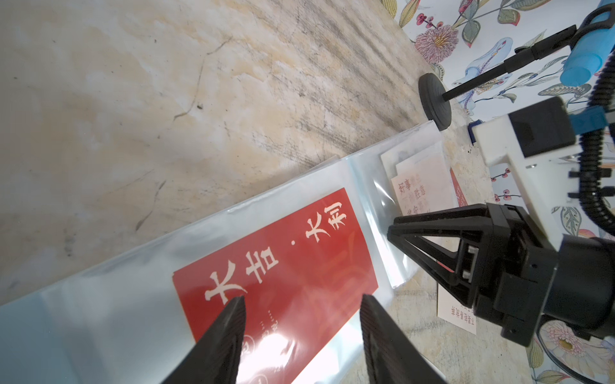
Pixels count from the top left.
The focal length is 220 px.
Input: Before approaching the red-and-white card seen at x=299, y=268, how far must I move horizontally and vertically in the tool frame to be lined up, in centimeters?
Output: 0.3 cm left and 2.9 cm down
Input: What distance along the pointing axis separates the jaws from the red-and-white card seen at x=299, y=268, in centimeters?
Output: 4.9 cm
